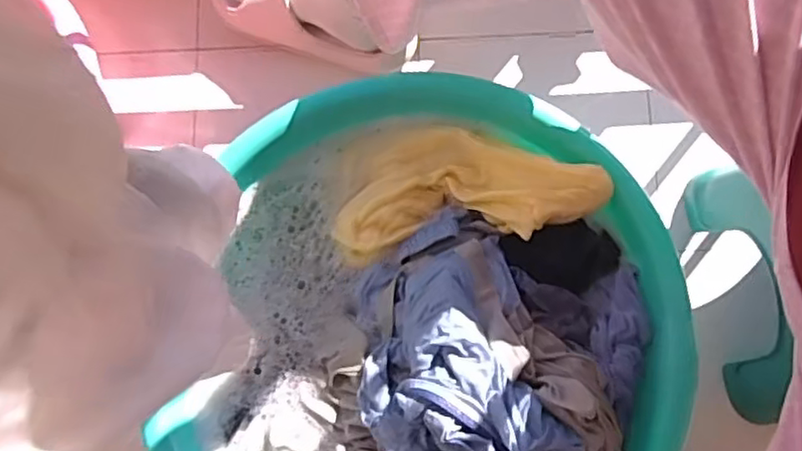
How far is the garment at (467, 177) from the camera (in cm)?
68.9
